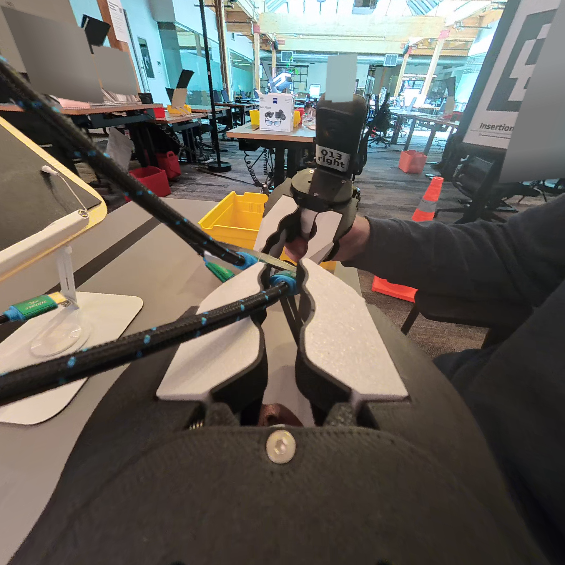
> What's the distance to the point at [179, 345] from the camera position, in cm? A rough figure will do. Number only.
8
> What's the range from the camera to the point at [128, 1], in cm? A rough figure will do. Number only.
472
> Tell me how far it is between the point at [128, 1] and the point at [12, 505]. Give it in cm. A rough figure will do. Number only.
786
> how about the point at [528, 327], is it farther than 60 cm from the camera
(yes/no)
No
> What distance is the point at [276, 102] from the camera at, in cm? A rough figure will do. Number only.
170
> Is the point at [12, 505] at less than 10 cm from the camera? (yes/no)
No
